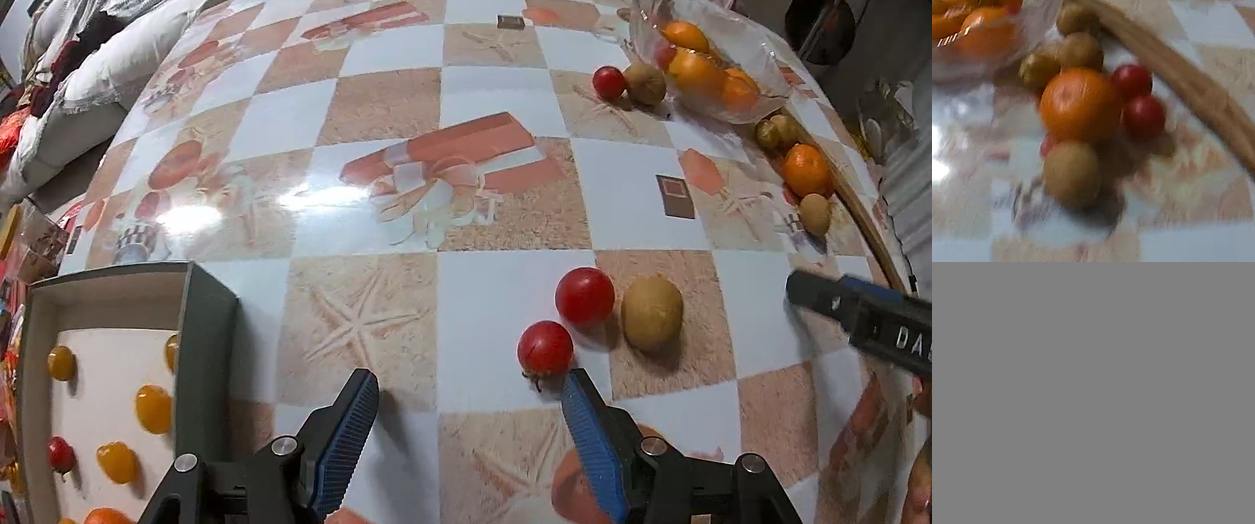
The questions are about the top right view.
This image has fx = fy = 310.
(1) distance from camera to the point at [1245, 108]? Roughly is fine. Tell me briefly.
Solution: Roughly 180 mm.
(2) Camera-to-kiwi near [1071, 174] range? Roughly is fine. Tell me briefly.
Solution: Close to 121 mm.
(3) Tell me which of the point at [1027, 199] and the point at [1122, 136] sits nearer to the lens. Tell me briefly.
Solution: Looks like the point at [1027, 199].
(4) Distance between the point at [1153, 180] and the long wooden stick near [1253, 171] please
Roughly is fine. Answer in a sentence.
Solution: They're about 57 mm apart.
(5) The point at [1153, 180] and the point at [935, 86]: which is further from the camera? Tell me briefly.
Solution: Farther: the point at [935, 86]
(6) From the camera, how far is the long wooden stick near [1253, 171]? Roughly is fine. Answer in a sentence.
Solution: It's about 147 mm away.
